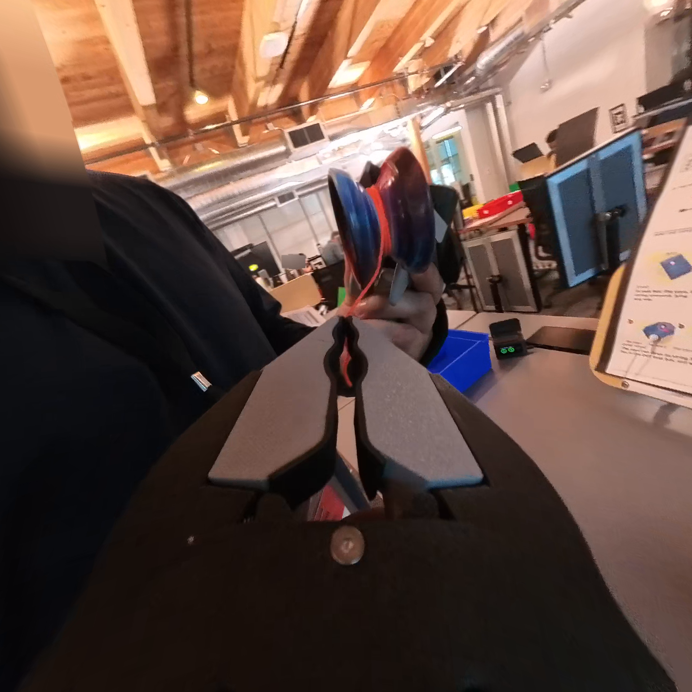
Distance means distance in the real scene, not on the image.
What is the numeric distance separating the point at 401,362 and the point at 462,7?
694.8 centimetres

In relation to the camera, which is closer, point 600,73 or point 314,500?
point 314,500

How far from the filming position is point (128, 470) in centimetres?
21.7

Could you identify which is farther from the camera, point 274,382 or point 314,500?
point 314,500

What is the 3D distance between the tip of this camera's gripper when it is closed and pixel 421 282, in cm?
7.9

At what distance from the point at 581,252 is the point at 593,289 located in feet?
6.91

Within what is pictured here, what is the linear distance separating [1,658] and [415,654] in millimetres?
258

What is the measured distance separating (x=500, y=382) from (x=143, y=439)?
0.74 metres

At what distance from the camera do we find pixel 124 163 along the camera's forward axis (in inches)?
160.78

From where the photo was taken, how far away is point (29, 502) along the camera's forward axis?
0.577 feet

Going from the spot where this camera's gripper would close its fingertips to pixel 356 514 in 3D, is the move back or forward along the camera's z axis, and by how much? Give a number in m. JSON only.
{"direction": "forward", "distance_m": 0.189}

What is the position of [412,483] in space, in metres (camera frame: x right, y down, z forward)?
(0.015, 0.031, 0.065)

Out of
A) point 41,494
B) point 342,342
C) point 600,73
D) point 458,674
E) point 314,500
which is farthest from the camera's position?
point 600,73

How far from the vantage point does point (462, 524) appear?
0.06 metres

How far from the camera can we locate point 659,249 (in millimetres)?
485

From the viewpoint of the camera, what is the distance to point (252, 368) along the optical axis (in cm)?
32.1

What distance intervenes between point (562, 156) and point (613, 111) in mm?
2444

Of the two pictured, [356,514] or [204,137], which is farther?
[204,137]

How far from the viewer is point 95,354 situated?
0.23m

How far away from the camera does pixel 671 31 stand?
462.6cm

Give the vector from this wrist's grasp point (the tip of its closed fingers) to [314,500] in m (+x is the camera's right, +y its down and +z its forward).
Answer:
(-0.035, 0.187, 0.174)

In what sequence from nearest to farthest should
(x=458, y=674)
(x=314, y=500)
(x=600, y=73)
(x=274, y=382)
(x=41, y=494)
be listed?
(x=458, y=674) → (x=274, y=382) → (x=41, y=494) → (x=314, y=500) → (x=600, y=73)

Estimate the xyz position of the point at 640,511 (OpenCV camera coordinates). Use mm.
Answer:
(395, 221, 389)

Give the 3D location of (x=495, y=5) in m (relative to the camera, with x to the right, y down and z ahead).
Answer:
(2.118, -4.832, 4.116)

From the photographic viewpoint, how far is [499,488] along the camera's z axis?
6.3 centimetres

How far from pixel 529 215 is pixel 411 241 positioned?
9.856ft

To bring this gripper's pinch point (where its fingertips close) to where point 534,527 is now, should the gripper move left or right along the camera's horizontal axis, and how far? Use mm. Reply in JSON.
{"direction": "right", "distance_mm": 37}
